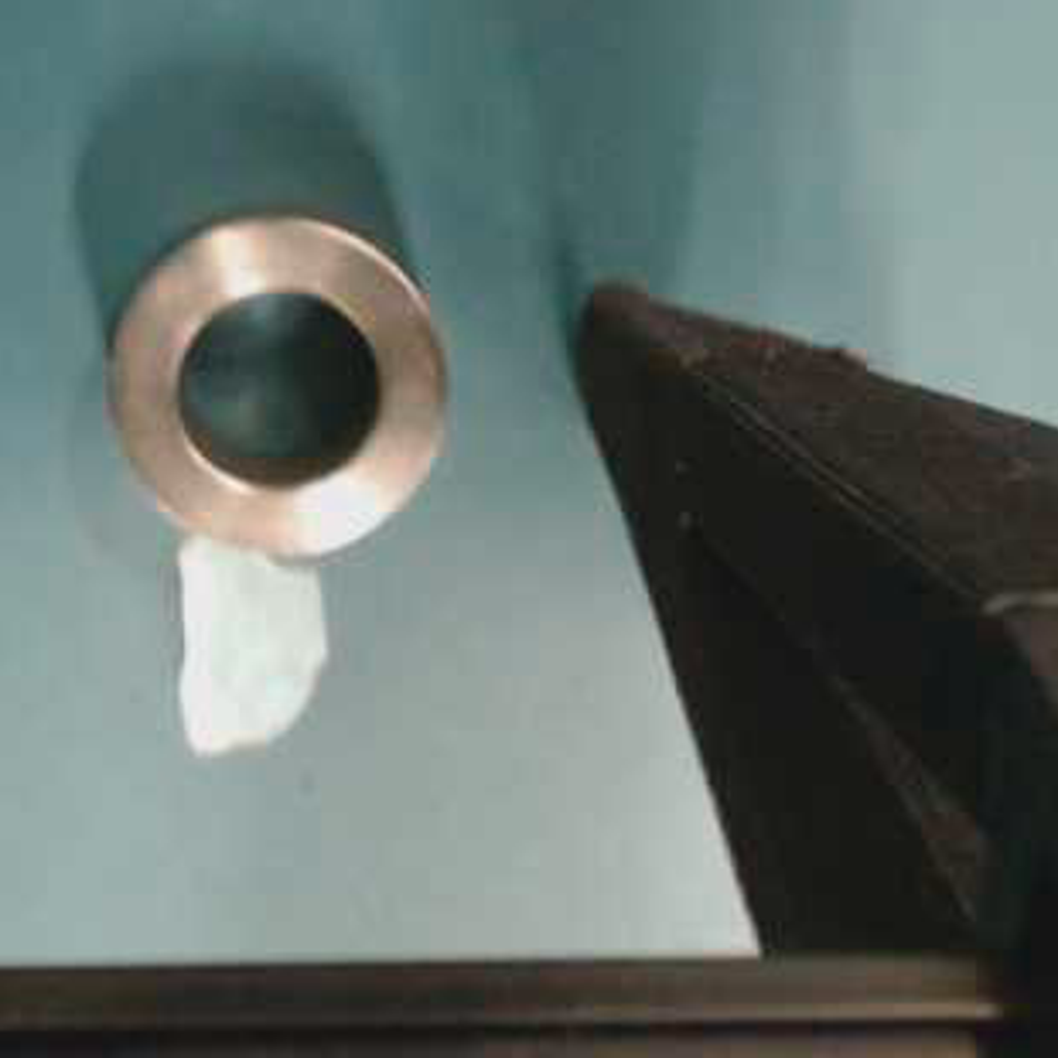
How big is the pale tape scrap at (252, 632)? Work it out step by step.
Actual size ≈ 1.5 cm
Opposite edges: (252, 554), (252, 749)
Size in the image = 749 − 554 = 195 px
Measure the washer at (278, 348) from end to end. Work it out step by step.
Actual size ≈ 2.3 cm
Opposite edges: (278, 216), (278, 554)
Size in the image = 554 − 216 = 338 px
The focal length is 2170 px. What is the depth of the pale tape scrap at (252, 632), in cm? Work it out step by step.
Depth = focal length × actual size ÷ size in the image = 2170 × 1.5 ÷ 195 = 16.7 cm
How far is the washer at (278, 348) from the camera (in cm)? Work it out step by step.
Depth = focal length × actual size ÷ size in the image = 2170 × 2.3 ÷ 338 = 14.8 cm
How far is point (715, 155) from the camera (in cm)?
14.9
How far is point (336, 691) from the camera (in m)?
0.16
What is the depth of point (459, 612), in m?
0.15
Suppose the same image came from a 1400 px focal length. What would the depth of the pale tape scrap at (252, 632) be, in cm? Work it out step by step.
Depth = focal length × actual size ÷ size in the image = 1400 × 1.5 ÷ 195 = 10.8 cm
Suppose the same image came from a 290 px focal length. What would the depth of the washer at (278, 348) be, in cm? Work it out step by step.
Depth = focal length × actual size ÷ size in the image = 290 × 2.3 ÷ 338 = 2.0 cm
